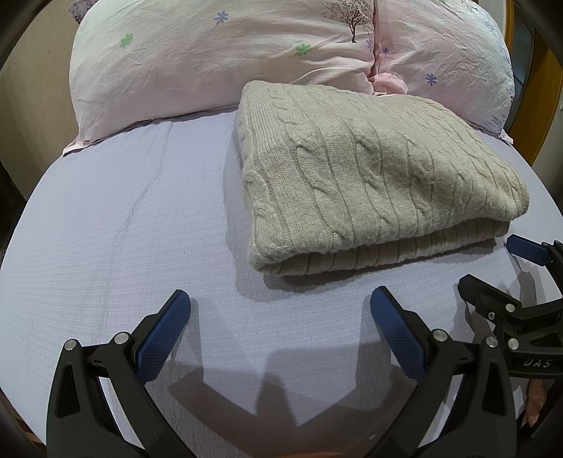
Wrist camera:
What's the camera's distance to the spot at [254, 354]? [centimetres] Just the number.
9.8
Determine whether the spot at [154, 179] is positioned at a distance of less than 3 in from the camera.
No
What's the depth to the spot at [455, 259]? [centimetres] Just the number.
12.7
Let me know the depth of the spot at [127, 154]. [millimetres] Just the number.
200
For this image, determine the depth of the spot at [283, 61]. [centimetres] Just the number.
20.8
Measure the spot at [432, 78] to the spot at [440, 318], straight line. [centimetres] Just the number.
37.2
